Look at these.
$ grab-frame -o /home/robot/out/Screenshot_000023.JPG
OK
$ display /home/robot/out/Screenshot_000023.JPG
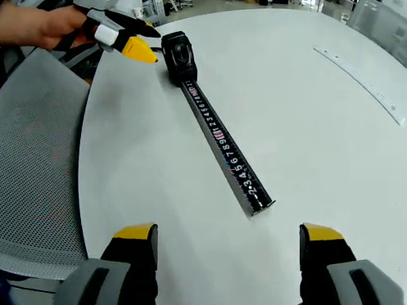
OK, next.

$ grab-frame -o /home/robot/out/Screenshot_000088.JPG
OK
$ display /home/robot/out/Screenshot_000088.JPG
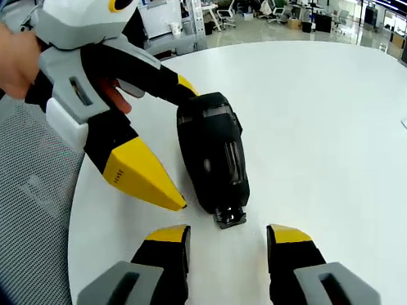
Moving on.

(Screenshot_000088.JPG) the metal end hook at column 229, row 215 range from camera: 139 mm.
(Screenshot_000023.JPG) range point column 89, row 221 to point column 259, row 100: 305 mm.
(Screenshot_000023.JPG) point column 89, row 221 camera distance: 186 mm.
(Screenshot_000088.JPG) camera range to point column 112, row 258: 142 mm.
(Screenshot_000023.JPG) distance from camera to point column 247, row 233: 160 mm.
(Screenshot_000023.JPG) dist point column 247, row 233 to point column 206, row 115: 157 mm.
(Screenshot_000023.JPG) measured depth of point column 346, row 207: 149 mm.
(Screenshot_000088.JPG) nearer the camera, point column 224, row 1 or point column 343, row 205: Point column 343, row 205.
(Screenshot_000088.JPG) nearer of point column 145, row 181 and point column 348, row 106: Point column 145, row 181.
